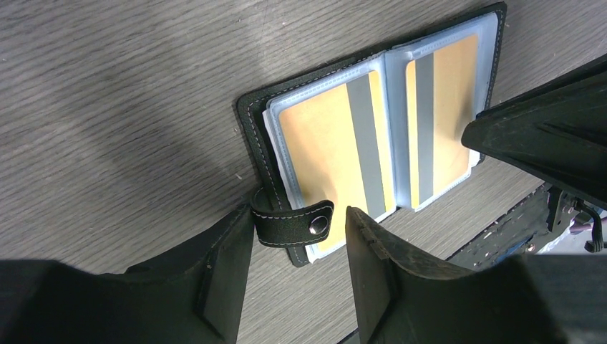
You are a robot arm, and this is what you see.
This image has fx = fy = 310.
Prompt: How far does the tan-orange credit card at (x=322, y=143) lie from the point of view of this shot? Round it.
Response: The tan-orange credit card at (x=322, y=143) sits about 0.14 metres away.

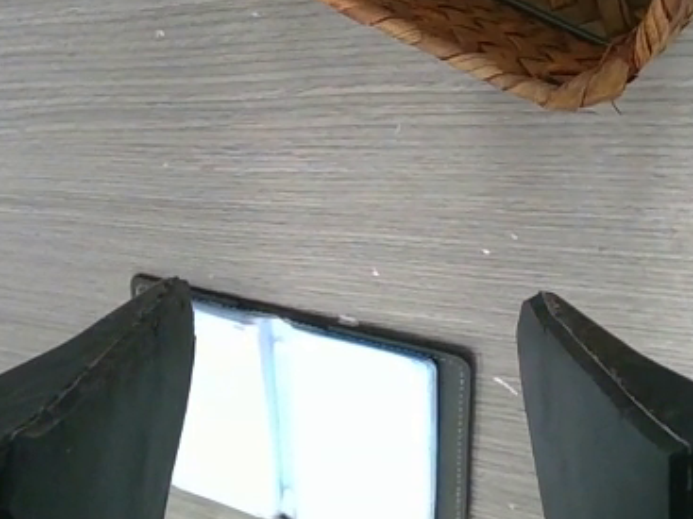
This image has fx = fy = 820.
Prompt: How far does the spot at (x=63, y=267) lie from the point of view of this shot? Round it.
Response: The spot at (x=63, y=267) sits about 0.39 metres away.

